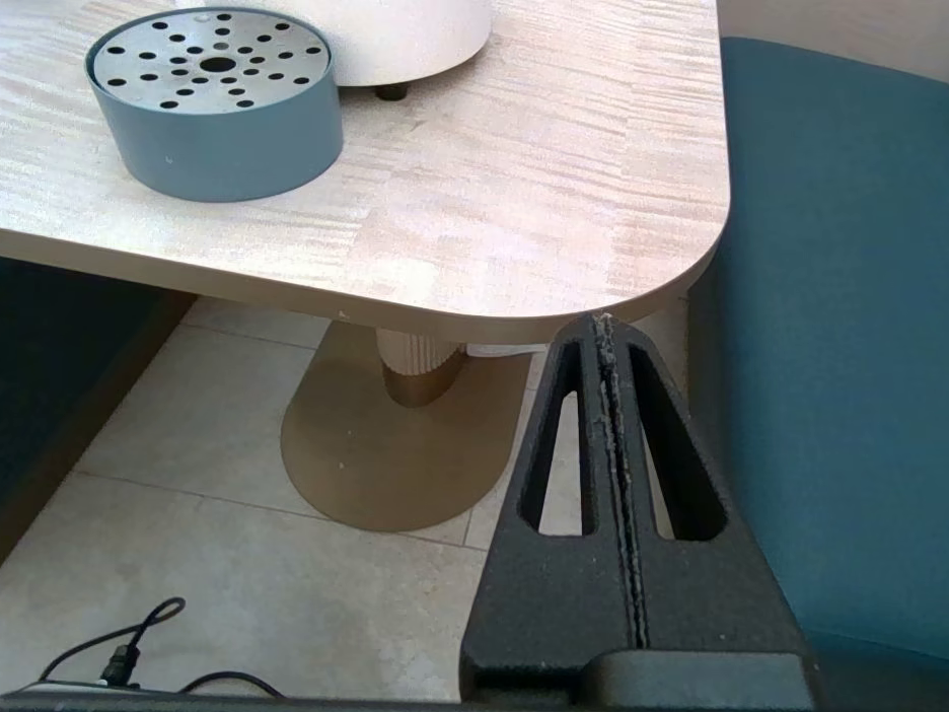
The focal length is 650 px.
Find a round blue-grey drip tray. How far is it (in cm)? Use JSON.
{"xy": [209, 74], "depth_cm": 33.4}
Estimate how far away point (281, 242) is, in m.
0.324
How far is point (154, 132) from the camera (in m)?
0.307
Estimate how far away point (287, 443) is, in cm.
107.3
